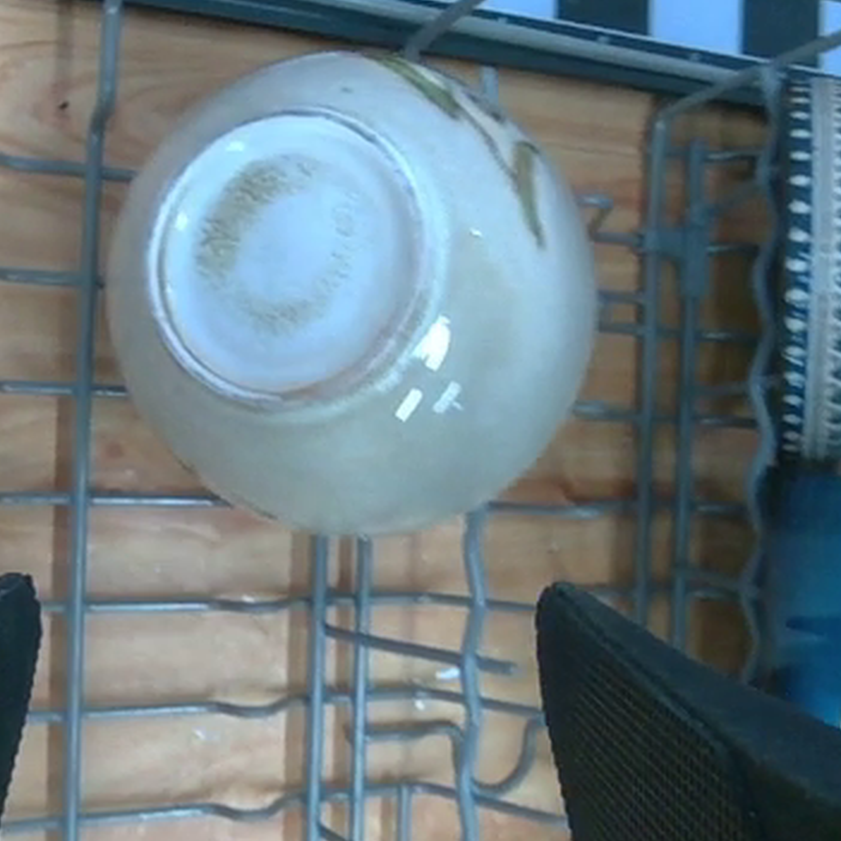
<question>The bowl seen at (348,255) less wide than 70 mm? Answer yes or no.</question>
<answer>No.</answer>
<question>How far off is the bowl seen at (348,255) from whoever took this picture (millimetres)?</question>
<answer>200</answer>
